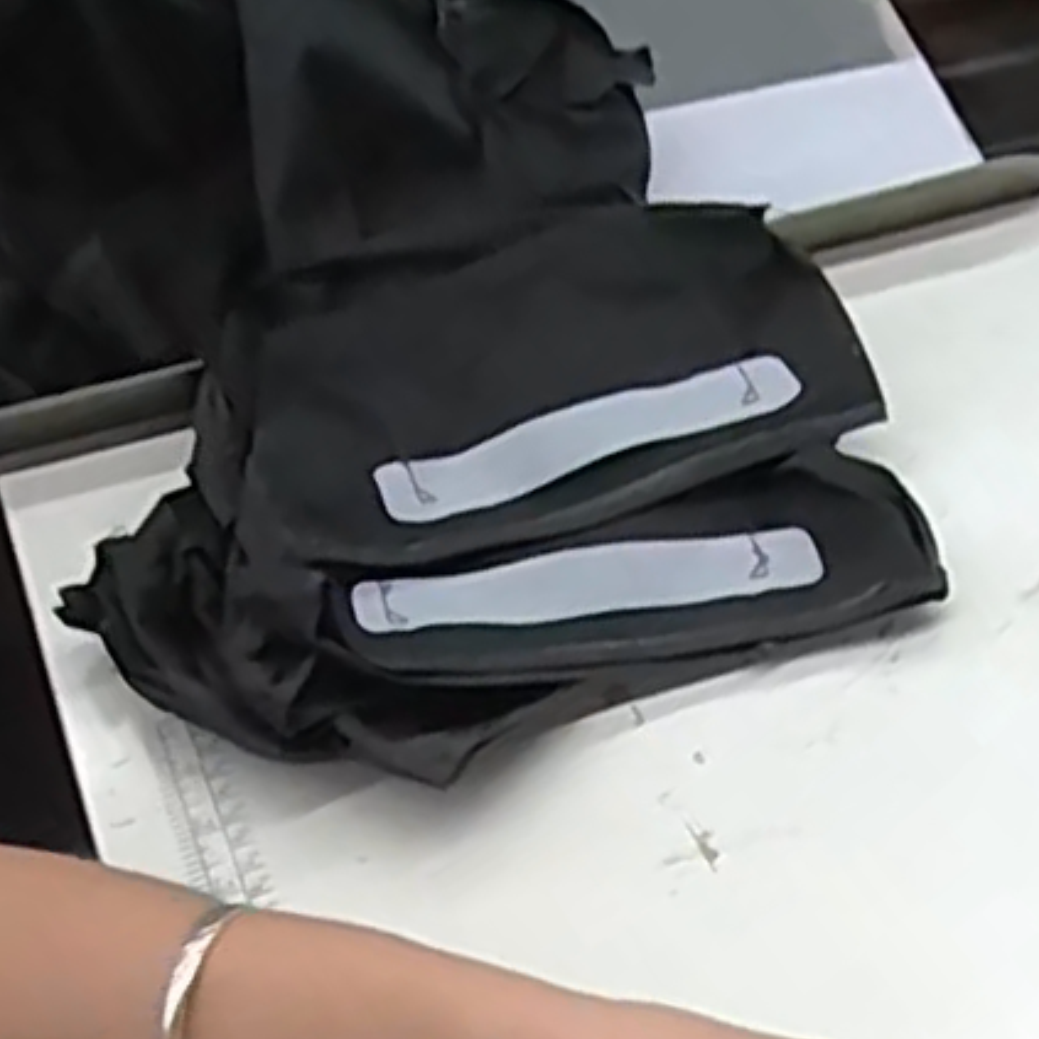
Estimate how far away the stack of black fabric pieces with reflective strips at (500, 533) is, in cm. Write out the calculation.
Edge pixels: (67, 625), (859, 341)
Actual span ≈ 29.3 cm
Span in the image = √((859 − 67)² + (625 − 341)²) = 841 px
Focal length ≈ 1470 px
Depth = focal length × actual span ÷ span in the image = 1470 × 29.3 ÷ 841 = 51.2 cm
